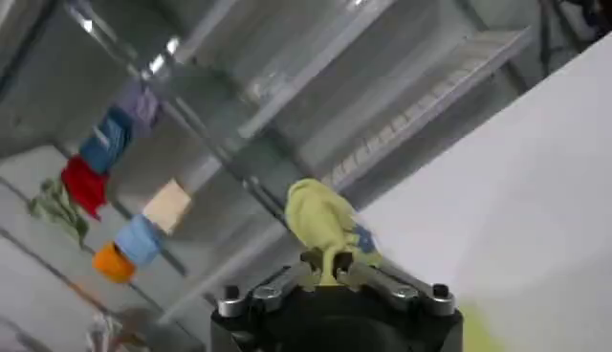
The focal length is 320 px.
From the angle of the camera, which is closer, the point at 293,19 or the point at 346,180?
the point at 346,180

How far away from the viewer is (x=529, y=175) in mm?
424

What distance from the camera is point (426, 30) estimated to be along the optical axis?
124.9 centimetres

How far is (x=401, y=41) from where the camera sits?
4.174ft

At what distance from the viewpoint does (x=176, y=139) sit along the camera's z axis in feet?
4.969

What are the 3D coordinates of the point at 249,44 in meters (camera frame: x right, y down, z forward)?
(-0.248, -0.580, 1.346)

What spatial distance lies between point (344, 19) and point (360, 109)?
1.214 ft

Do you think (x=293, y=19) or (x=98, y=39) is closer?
(x=98, y=39)

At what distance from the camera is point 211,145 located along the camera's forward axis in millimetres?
1019

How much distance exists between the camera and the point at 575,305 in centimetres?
27.5

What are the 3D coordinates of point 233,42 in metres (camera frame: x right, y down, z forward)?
(-0.313, -0.588, 1.346)

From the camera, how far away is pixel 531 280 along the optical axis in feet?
1.042

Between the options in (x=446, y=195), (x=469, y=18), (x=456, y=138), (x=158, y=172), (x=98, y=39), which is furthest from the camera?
(x=158, y=172)

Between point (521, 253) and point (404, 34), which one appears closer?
point (521, 253)

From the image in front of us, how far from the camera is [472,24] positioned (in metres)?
1.204

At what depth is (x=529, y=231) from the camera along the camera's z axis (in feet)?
1.185

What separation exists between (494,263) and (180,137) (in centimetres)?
144.1

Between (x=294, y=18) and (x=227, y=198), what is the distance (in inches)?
35.22

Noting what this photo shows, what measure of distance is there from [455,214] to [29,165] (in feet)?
6.005

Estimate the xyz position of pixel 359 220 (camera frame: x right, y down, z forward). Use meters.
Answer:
(0.111, 0.086, 0.672)

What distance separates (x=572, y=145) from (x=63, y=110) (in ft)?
5.696

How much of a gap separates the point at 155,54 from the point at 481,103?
1.261m

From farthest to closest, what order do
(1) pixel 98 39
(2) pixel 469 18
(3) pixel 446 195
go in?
(2) pixel 469 18, (1) pixel 98 39, (3) pixel 446 195
